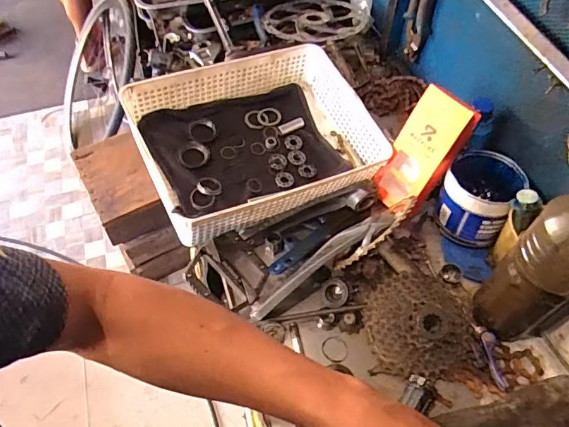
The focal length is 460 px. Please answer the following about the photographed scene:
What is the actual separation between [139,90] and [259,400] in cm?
49.6

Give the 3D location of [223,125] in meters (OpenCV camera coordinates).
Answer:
(-0.098, -0.142, 0.734)

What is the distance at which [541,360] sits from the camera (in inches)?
22.14

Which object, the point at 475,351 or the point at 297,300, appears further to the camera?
the point at 297,300

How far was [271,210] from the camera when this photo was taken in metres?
0.62

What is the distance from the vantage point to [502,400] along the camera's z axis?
0.54 meters

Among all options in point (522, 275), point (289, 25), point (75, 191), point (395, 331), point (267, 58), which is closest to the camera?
point (522, 275)

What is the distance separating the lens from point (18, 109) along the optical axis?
200.0 centimetres

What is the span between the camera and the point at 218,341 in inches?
13.83

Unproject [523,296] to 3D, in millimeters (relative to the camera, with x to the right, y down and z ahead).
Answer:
(255, 89, 488)

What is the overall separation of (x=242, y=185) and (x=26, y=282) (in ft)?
1.31

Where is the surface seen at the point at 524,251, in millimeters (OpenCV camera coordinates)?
(247, 39, 470)

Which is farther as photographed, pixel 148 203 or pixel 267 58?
pixel 148 203

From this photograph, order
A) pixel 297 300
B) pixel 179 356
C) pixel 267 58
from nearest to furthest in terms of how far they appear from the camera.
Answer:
1. pixel 179 356
2. pixel 297 300
3. pixel 267 58

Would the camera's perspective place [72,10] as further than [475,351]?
Yes

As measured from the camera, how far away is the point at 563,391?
535 millimetres

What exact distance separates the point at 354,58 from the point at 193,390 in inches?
27.35

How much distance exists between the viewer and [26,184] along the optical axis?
6.103 feet

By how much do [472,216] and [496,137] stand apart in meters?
0.12

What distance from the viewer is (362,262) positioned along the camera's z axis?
64.3 centimetres

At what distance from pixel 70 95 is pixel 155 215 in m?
1.06

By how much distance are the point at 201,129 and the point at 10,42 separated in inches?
78.82

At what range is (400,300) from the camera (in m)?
0.57
